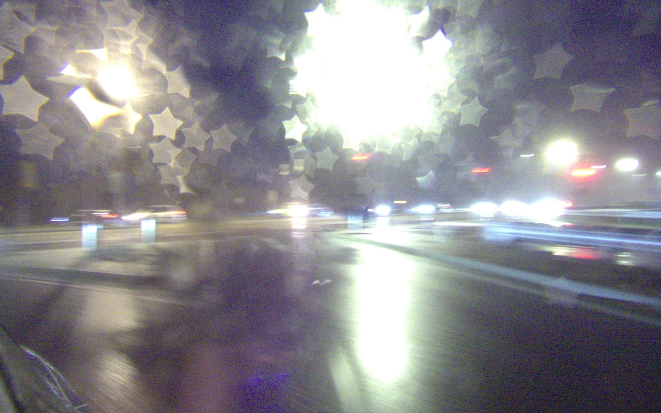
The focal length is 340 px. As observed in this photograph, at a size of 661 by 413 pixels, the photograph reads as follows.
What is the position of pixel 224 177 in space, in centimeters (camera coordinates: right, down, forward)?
(-1537, -415, 5234)

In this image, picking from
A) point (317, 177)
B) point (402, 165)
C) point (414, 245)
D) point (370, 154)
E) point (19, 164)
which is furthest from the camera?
point (402, 165)

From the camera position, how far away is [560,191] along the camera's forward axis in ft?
113

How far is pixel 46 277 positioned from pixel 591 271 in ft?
34.4

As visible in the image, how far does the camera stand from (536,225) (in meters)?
6.96

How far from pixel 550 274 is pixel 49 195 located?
4710 centimetres

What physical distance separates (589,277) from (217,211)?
4823 centimetres

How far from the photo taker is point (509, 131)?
1854cm

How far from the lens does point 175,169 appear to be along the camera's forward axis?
4949cm

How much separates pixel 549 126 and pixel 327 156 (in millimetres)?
36388

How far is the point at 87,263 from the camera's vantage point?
8485 millimetres

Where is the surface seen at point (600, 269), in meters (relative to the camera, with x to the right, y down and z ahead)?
(4.54, 1.04, 5.67)

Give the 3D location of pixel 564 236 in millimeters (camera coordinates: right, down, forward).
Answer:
(4459, 559, 6413)

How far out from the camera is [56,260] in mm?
9045

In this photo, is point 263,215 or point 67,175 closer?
point 67,175

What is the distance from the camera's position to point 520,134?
1831 centimetres

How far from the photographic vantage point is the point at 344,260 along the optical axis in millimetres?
8861

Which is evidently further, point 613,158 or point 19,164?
point 19,164

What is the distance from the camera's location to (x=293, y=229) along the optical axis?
2080 cm

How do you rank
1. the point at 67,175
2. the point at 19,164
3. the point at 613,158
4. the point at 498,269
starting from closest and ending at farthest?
the point at 498,269
the point at 613,158
the point at 19,164
the point at 67,175

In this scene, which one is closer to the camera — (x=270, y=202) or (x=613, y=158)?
(x=613, y=158)

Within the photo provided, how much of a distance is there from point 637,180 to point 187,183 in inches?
2476

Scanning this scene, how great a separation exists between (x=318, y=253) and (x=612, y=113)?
75.5 ft
